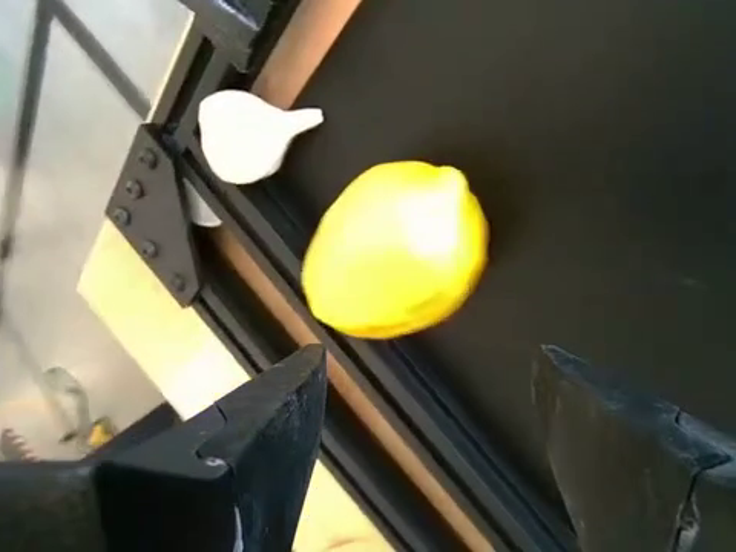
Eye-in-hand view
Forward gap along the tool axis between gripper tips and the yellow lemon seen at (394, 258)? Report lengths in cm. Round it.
4
